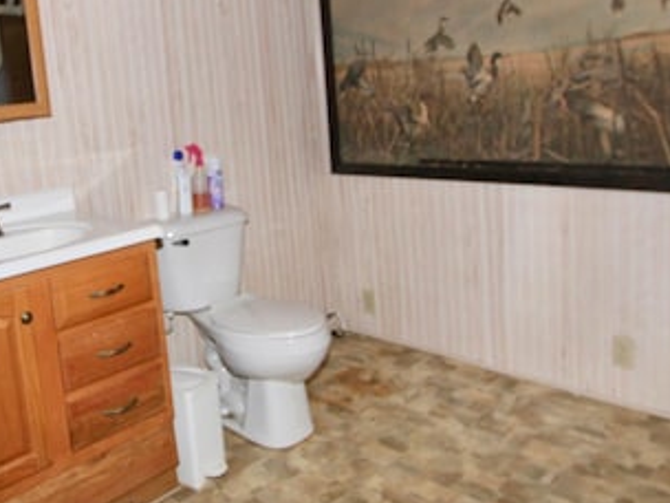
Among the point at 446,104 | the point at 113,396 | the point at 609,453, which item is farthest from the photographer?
the point at 446,104

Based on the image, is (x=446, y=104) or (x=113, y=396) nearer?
(x=113, y=396)

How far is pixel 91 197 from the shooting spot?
2.38m

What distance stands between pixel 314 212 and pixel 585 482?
1.59 m

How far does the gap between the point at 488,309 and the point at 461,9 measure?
116cm

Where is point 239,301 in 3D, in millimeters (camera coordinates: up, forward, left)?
(-184, 2603, 365)

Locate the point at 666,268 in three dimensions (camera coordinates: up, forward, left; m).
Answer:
(-0.05, 2.53, -1.04)

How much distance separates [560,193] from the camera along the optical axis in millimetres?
2691

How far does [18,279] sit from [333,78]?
192cm

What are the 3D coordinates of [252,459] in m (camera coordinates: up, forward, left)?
(-0.70, 2.37, 0.29)

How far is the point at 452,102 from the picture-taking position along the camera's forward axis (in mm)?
2857

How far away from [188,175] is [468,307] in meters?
1.27

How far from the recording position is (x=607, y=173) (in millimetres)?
2564

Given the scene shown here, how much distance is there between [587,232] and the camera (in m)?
2.67

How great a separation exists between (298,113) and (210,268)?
3.28 ft

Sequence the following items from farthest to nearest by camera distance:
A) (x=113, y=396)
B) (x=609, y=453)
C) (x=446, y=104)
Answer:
(x=446, y=104) > (x=609, y=453) > (x=113, y=396)

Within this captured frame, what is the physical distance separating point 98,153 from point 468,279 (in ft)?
5.14

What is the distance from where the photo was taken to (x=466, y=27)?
9.01 feet

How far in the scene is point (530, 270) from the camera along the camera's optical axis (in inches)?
112

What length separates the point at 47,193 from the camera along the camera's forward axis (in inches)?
87.4

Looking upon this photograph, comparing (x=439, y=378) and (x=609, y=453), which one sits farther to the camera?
(x=439, y=378)

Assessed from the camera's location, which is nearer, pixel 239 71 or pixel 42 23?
pixel 42 23

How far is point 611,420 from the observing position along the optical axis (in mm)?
2639
